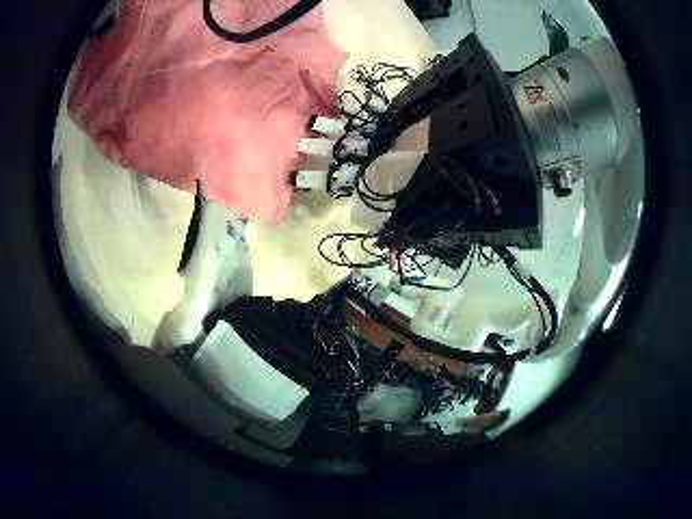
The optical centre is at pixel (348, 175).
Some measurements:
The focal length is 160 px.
Q1. Along the viewing direction, how far away is the spot at column 267, row 215 (mm)?
A1. 168 millimetres

Q2. In this picture, how far from the camera is the spot at column 269, row 258 (mm)?
A2. 212 millimetres

Q3. Determine the additional camera distance of the spot at column 442, row 275 over the spot at column 303, row 247. Measure in mm.
A3. 816 millimetres

